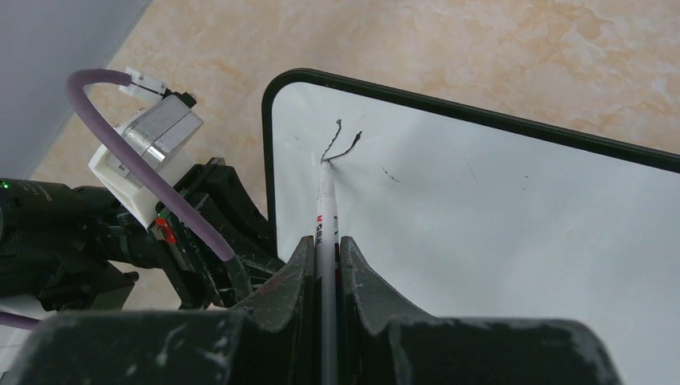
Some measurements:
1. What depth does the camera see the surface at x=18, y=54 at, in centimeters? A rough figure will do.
41
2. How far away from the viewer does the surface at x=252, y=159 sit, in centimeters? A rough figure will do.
40
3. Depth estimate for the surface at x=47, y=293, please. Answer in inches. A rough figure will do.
9
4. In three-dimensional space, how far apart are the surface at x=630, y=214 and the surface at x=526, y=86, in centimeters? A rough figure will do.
26
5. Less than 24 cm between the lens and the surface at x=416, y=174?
yes
